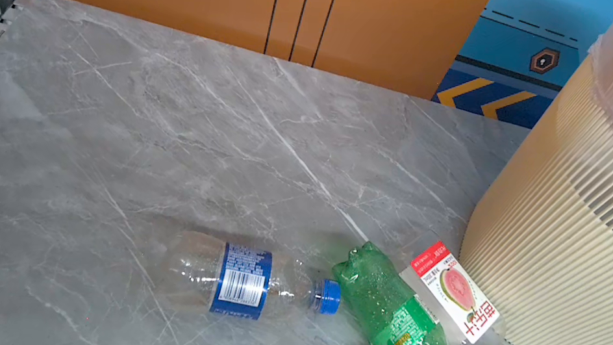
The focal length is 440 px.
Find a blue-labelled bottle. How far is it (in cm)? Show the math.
Pixel: (239, 280)
Edges: (163, 264), (337, 310)
Size in pixels = √((337 - 163)² + (310 - 264)²) = 180 px
True size ≈ 15.6 cm
Distance = focal length · true size / size in pixels = 440 · 15.6 / 180 = 38.1 cm
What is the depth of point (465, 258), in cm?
51.1
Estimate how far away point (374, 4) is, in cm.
59.9
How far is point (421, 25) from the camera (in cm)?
62.3
